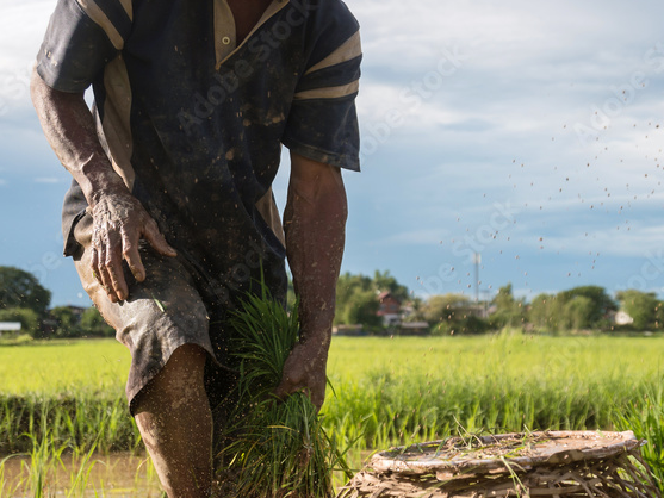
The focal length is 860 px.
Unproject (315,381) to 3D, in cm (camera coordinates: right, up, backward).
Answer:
(-5, -39, -254)

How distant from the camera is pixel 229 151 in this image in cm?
280

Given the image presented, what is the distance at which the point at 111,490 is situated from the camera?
4373 millimetres

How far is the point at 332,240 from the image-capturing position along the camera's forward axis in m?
2.86

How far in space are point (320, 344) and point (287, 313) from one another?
16cm

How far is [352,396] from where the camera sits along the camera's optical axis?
567cm

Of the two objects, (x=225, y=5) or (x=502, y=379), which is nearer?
(x=225, y=5)

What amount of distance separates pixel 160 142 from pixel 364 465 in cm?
132

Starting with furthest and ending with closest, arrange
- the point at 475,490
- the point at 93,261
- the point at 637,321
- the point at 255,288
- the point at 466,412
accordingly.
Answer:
the point at 466,412
the point at 637,321
the point at 255,288
the point at 93,261
the point at 475,490

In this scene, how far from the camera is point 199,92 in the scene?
272 centimetres

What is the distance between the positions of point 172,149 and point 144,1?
0.45 m

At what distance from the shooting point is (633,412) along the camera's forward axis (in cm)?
304

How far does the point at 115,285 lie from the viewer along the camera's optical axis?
7.69 feet

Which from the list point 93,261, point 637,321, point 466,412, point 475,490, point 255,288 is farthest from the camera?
point 466,412

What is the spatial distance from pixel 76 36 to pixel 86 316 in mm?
1787

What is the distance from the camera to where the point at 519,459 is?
1.63 m

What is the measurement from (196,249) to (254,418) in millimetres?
632

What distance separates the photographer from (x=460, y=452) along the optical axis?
1.87 m

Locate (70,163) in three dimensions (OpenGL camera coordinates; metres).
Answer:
(-0.77, 0.25, -2.53)

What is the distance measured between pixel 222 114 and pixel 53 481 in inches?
103

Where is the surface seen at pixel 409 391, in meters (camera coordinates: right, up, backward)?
(0.62, -1.14, -6.83)

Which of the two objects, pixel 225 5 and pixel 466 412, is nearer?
pixel 225 5
